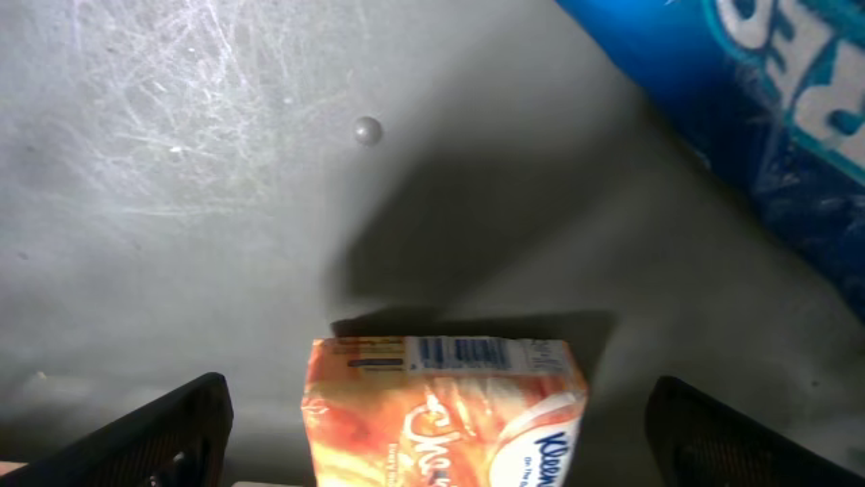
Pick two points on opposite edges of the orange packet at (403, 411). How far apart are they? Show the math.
Actual size ≈ 7.1 cm
Endpoints: (303, 411), (583, 411)
Size in the image = 583 - 303 = 280 px
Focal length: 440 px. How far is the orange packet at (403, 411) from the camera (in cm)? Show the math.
Distance = focal length * actual size / size in the image = 440 * 7.1 / 280 = 11.2 cm
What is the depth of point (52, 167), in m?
0.105
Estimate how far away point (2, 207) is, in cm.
11.0
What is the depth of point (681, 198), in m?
0.108
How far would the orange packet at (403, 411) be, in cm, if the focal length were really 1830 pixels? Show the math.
Distance = focal length * actual size / size in the image = 1830 * 7.1 / 280 = 46.4 cm
